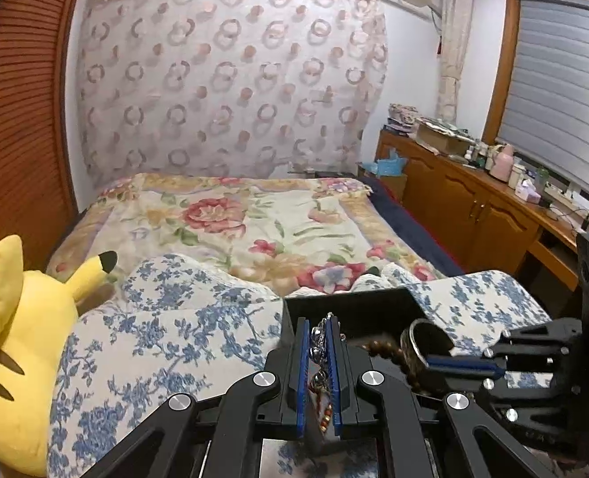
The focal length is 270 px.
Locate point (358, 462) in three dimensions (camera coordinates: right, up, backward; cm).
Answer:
(4.7, -17.6, -15.8)

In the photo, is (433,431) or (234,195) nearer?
(433,431)

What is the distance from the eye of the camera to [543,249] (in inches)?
35.16

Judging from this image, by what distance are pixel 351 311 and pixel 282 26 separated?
79.54 inches

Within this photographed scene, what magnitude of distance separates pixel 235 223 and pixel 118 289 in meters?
0.52

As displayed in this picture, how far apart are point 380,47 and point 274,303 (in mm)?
2226

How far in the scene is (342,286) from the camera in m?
0.73

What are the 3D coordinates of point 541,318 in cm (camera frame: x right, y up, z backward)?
(40.8, -12.5, -30.1)

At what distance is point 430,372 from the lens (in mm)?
141

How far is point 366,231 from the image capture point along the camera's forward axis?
104.8cm

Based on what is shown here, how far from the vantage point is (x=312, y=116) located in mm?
1936

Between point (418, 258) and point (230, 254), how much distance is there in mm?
645

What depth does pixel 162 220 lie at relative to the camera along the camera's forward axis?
95.3 centimetres

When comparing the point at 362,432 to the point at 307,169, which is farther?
the point at 307,169

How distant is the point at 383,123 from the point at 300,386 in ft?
7.94

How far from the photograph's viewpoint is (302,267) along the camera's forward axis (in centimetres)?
79.0

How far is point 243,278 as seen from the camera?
723mm

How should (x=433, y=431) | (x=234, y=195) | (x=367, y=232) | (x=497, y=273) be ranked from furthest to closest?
(x=234, y=195) > (x=367, y=232) > (x=497, y=273) > (x=433, y=431)

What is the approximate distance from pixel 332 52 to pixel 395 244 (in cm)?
157.8

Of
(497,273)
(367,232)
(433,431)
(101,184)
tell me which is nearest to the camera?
(433,431)

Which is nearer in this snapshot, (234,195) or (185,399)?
(185,399)

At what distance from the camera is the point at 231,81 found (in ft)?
5.42

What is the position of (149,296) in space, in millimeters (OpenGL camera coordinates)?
(-334, -125, -551)
